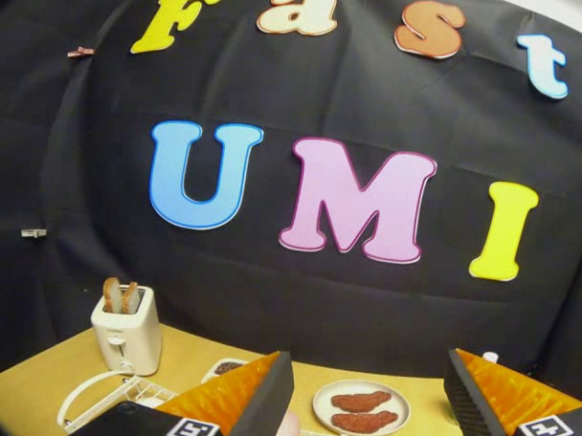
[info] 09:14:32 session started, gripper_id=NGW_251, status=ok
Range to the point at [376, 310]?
Looks like 75.1 cm.
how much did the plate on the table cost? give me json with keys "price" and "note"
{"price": null, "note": "can't tell the price from a photo"}
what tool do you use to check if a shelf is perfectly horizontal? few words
a spirit level
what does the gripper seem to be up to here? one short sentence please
it seems to be reaching over a table set with food, maybe to serve or arrange a meal.
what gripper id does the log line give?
NGW_251
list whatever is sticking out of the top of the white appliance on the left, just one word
bread
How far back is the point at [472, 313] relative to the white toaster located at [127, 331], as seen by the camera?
The gap is 17.7 cm.
